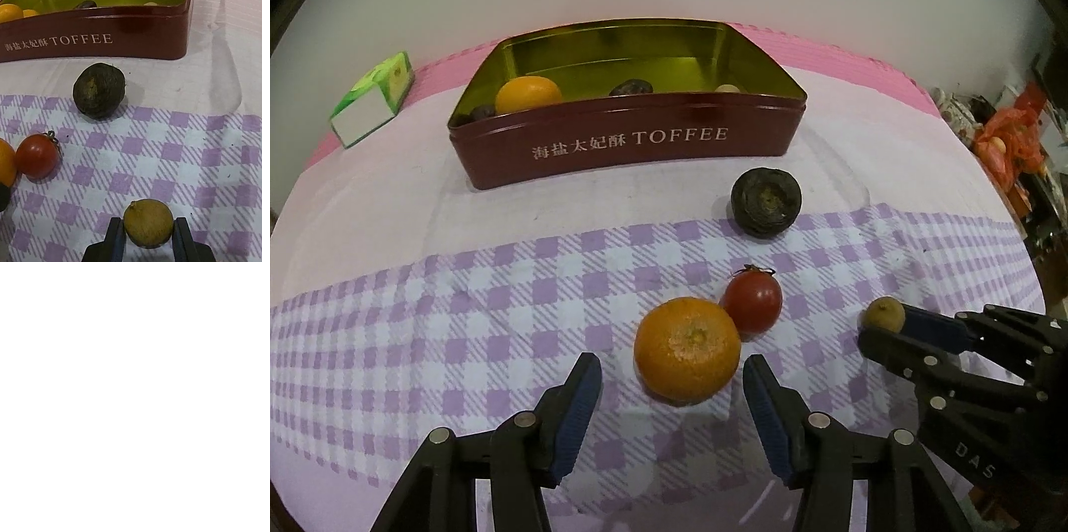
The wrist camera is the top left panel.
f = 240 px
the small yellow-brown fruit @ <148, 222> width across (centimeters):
2.5
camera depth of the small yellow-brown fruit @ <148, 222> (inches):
4.3
